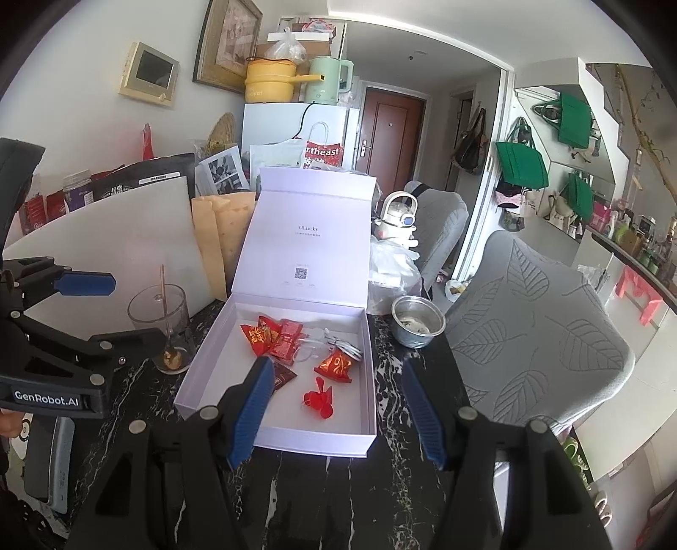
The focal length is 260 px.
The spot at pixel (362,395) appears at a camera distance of 0.32 m.
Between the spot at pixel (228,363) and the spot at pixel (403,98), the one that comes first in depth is the spot at pixel (228,363).
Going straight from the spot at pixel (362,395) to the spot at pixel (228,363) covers 0.20 m.
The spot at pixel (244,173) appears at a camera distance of 0.72 m.
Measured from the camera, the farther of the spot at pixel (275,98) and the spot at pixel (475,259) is the spot at pixel (475,259).
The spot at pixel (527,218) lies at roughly 1.69 m from the camera.
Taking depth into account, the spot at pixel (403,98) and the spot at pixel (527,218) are 2.67 m apart.
